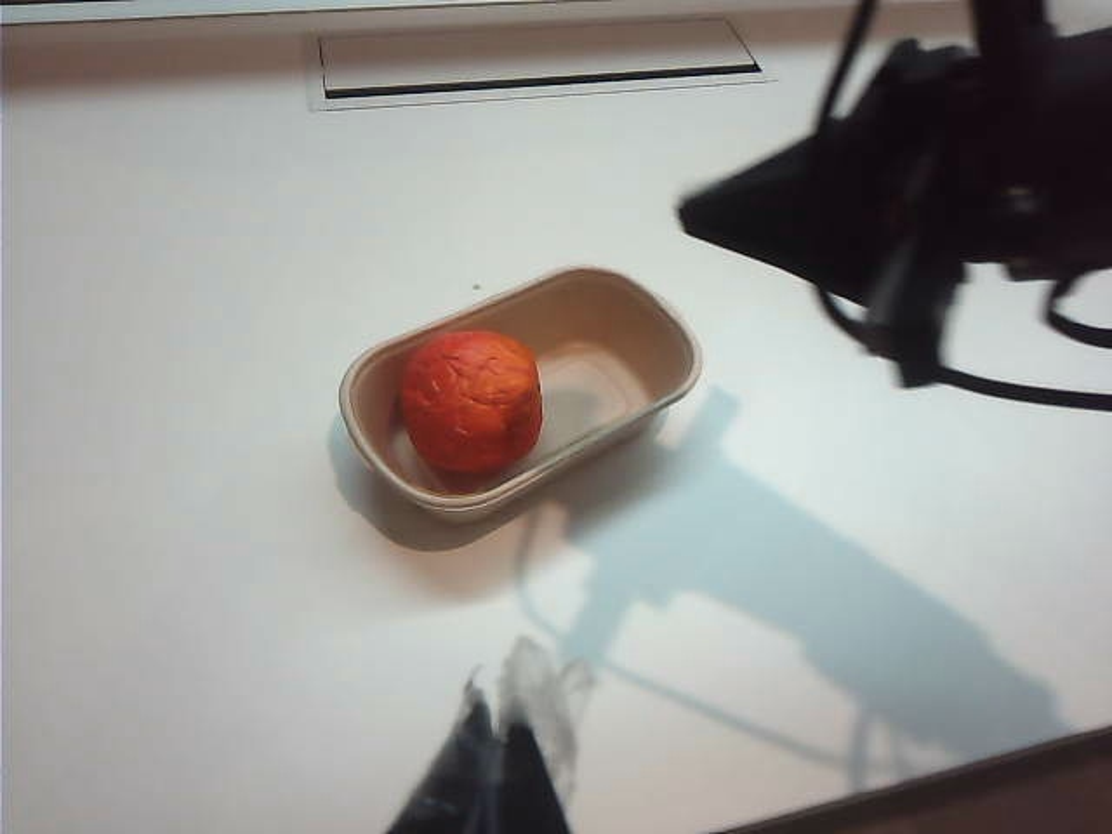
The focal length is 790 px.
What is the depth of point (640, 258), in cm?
54.5
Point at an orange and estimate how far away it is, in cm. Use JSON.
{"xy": [473, 381], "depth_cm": 37.7}
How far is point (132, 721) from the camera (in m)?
0.342
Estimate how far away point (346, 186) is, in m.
0.571
